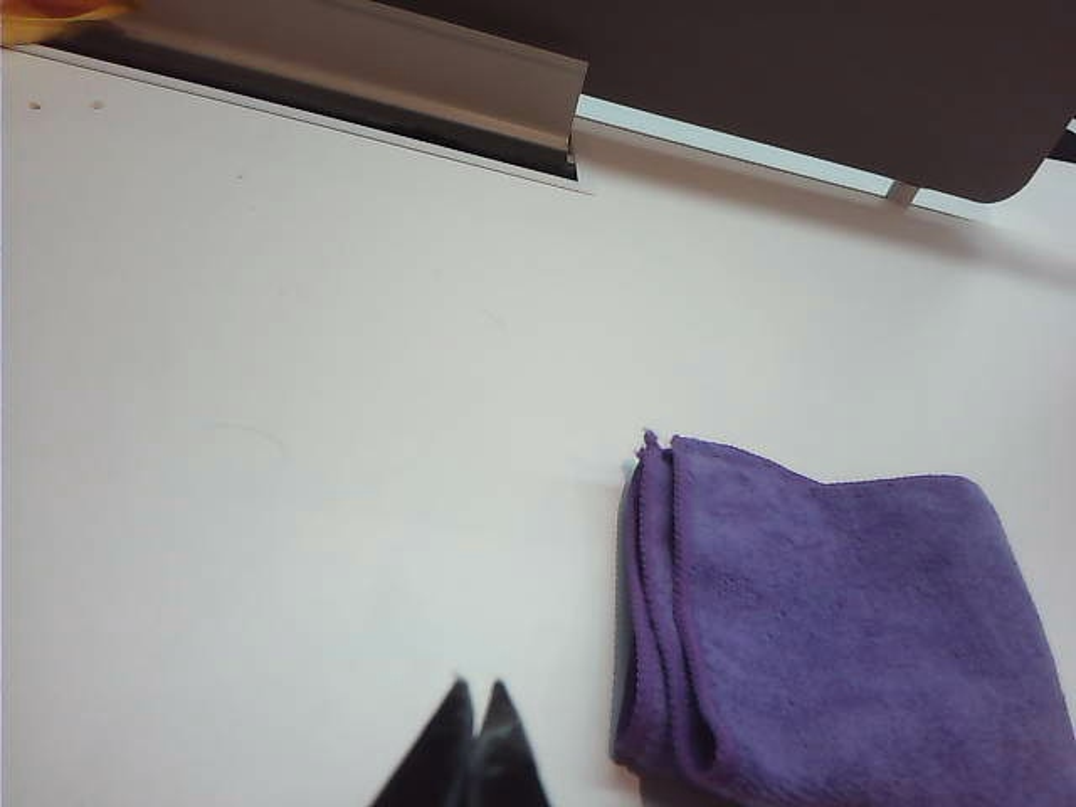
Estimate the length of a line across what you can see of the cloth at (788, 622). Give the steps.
True span ~ 14.2 cm
Opposite edges: (617, 616), (1044, 632)
Apparent span = sqrt((1044 - 617)**2 + (632 - 616)**2) = 427 px
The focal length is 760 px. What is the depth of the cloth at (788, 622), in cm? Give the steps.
Distance = focal length * true span / apparent span = 760 * 14.2 / 427 = 25.3 cm
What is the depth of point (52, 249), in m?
0.32
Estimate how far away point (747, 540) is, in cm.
27.4
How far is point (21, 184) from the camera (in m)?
0.35
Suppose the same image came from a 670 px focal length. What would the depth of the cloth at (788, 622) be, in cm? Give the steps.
Distance = focal length * true span / apparent span = 670 * 14.2 / 427 = 22.3 cm
